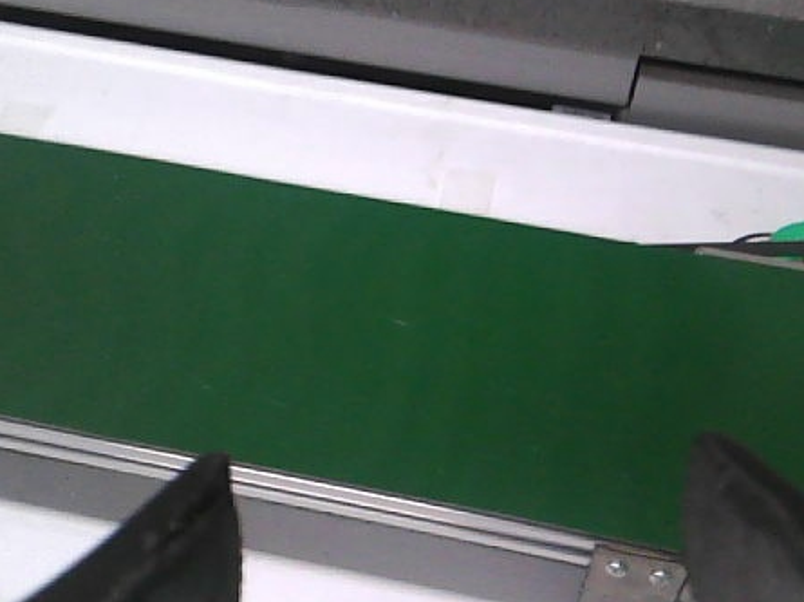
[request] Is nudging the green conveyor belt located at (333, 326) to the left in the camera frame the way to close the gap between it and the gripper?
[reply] no
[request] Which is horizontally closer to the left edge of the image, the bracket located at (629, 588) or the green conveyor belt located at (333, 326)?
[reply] the green conveyor belt
